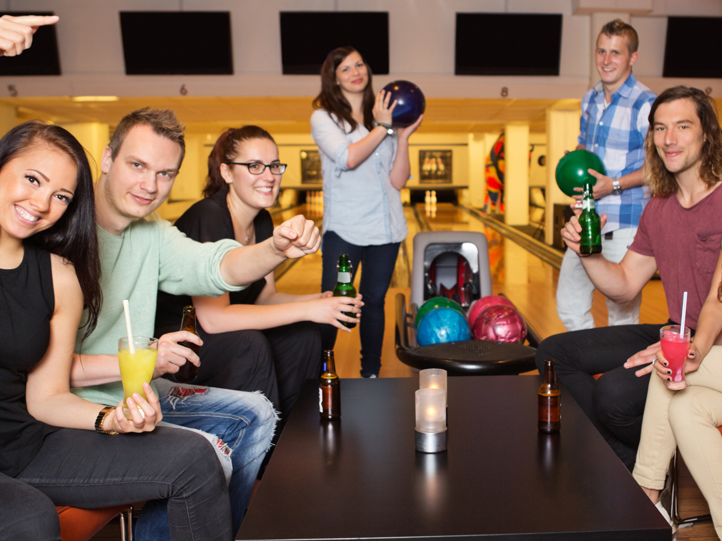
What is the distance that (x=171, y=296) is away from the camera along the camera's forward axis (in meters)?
2.08

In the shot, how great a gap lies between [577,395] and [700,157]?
77 centimetres

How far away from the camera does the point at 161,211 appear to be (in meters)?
15.1

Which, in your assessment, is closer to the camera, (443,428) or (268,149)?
(443,428)

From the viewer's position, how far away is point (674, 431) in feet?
5.73

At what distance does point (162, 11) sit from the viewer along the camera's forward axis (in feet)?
22.4

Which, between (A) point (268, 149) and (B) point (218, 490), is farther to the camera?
(A) point (268, 149)

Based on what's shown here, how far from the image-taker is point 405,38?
22.4ft

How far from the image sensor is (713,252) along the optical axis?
80.9 inches

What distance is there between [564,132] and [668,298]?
21.5 feet

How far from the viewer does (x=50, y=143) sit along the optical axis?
140 centimetres

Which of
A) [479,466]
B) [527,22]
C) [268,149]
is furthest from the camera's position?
[527,22]

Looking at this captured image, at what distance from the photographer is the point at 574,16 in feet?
22.1

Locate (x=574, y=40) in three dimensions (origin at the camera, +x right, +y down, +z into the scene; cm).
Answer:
(195, -210, 680)

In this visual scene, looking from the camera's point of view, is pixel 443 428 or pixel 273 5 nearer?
pixel 443 428

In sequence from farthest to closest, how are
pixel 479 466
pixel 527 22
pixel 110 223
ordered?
pixel 527 22, pixel 110 223, pixel 479 466

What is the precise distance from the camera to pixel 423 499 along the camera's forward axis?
1.31 m

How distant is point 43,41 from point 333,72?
4918mm

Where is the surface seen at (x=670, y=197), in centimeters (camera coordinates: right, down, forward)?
(93, -22, 221)

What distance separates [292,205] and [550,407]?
20627 millimetres

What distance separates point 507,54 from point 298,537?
627cm

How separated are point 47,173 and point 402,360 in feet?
4.67

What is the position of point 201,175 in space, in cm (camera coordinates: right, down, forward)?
(-337, -203, 1683)
